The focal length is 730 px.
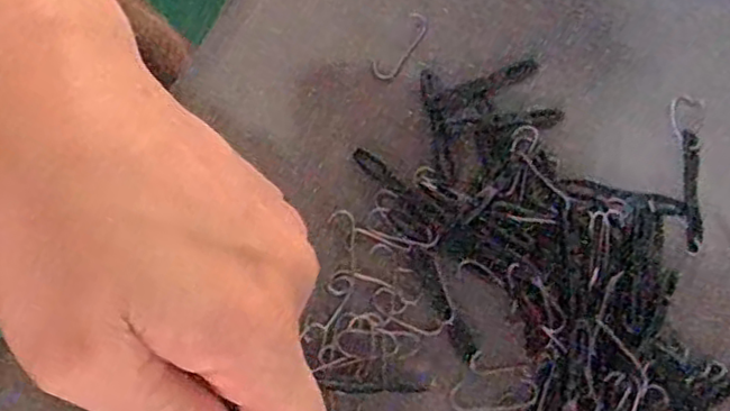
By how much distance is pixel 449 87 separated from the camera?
1.385ft

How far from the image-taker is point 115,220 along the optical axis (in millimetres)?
146

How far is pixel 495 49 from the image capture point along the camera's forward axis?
427 millimetres

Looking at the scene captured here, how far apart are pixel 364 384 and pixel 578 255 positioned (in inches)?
5.31

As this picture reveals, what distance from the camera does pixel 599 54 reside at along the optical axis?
424 mm

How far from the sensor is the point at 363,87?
1.404 ft

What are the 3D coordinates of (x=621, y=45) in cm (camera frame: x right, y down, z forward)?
(15.0, -9.4, 42.4)

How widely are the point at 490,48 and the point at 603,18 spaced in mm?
69

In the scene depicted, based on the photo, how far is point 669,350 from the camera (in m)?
0.38

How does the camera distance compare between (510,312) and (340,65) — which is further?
(340,65)

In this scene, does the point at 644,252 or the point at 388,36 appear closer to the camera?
the point at 644,252

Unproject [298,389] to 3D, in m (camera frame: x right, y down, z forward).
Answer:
(-0.016, 0.043, 0.169)

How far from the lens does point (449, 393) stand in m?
0.39

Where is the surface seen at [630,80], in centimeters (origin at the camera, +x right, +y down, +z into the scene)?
(15.4, -7.2, 42.0)

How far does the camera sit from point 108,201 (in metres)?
0.15

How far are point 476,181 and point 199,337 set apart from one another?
0.903ft

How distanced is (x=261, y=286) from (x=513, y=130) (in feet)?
0.92

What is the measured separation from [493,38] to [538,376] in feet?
0.64

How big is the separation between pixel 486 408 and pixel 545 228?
10.1 centimetres

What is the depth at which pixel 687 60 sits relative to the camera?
41.9 cm
